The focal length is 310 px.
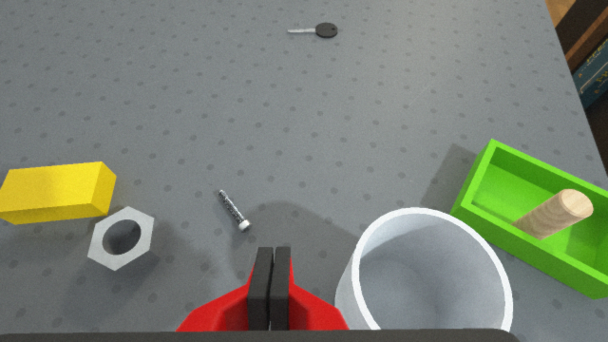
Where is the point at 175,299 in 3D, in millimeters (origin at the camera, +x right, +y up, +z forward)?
(-84, -84, 201)

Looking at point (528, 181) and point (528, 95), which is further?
point (528, 95)

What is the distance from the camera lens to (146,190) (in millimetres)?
243

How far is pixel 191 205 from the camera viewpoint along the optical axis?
23.6 cm

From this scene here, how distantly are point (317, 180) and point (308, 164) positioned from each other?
0.017 m

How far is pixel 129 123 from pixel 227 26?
0.163m

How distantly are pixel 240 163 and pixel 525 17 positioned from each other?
38.3 cm

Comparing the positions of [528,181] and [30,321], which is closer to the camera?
[30,321]

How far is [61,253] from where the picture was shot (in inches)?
8.52

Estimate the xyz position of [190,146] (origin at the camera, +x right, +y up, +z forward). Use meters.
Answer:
(-0.098, 0.021, 0.266)

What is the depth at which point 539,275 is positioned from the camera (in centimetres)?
21.0

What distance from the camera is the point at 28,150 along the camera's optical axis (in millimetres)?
263

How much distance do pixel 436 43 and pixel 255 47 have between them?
0.662 feet

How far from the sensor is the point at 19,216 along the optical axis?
217mm

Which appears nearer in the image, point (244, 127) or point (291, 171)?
point (291, 171)

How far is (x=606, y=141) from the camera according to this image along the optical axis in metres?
1.124

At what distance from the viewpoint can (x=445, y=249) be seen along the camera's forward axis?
6.44 inches

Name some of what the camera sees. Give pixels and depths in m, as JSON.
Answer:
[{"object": "nut", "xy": [118, 232], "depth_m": 0.215}, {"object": "tray", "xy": [521, 193], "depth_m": 0.240}, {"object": "mug", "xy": [424, 276], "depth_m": 0.200}, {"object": "bolt", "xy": [235, 212], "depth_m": 0.226}, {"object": "cylinder", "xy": [555, 214], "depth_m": 0.180}, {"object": "block", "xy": [56, 193], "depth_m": 0.217}]
